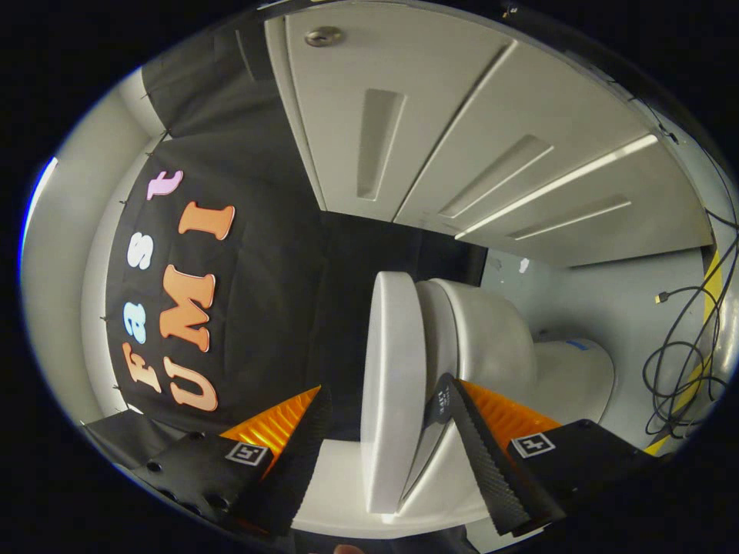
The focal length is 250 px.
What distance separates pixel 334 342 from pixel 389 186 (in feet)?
2.861

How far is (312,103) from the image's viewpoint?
15.4 cm

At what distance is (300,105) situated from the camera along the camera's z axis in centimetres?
15.7

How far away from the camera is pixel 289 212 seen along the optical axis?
98.4 centimetres

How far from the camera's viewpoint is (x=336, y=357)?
3.421 ft

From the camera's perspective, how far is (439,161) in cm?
21.5

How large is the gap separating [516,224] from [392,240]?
74.4cm

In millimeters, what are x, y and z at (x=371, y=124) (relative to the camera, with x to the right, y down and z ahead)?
(-2, -152, 181)

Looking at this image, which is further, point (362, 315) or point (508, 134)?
point (362, 315)

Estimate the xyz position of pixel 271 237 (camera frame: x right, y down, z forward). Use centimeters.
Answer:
(-40.9, -19.0, 98.4)

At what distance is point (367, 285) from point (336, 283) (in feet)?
0.424

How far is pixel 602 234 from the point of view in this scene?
0.206m

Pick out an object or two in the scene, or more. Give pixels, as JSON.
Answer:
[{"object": "lid", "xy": [392, 385]}, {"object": "bowl", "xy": [496, 338]}]

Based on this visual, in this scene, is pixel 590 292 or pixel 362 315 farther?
pixel 362 315

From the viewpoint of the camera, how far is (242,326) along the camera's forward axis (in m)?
0.991

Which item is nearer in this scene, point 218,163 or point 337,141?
point 337,141

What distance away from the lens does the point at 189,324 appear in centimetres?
96.1

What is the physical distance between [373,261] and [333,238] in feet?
0.649
